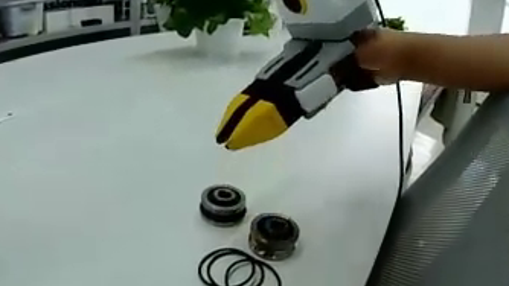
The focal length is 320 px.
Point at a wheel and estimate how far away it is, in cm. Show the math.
Position in the image: (223, 201)
Edge pixels: (200, 204), (246, 204)
Size in the image = 246 - 200 = 46 px
Real size ≈ 4.1 cm
Depth = focal length · real size / size in the image = 320 · 4.1 / 46 = 28.5 cm
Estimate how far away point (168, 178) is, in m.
0.349
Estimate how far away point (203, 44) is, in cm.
93.7
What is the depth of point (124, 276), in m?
0.229
